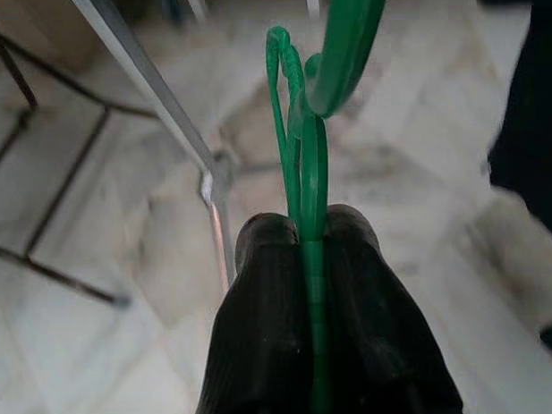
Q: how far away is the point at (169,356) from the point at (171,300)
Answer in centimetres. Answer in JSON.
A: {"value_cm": 11.2}
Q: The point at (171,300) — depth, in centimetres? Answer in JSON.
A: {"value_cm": 78.6}
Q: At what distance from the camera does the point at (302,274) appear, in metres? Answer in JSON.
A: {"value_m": 0.069}
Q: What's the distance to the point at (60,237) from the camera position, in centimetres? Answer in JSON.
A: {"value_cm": 90.6}
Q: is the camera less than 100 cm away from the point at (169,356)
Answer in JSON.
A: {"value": true}
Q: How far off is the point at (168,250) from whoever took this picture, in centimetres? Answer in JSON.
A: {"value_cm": 84.2}
